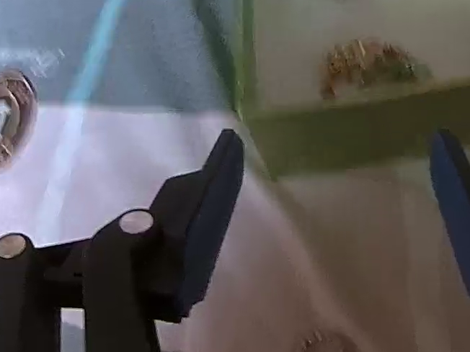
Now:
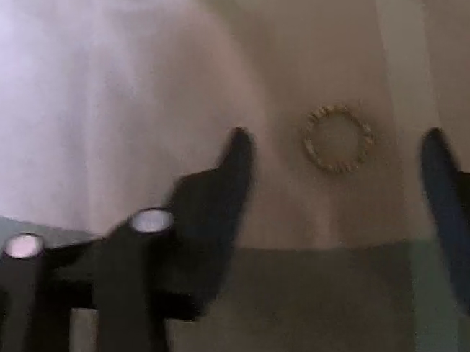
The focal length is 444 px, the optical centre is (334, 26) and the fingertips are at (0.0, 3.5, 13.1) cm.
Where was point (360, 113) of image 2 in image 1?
[387, 301]
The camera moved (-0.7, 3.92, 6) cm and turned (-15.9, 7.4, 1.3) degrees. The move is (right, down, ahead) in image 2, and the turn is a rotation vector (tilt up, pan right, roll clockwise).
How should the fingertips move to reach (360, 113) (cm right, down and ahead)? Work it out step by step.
Match in image 1: (387, 301)
Lens distortion: too large to triangulate
Depth by eye ≈ 14.0 cm
Right of the camera = (x - centre x) * depth / focal length = (360 - 334) * 14.0 / 444 = 0.8 cm
Down from the camera = (y - centre y) * depth / focal length = (113 - 26) * 14.0 / 444 = 2.7 cm
Offset = (right, down, depth) - fingertips = (0.8, 2.7, 14.0) - (0.0, 3.5, 13.1) = (0.8, -0.8, 0.9) cm
Between the fingers? maybe
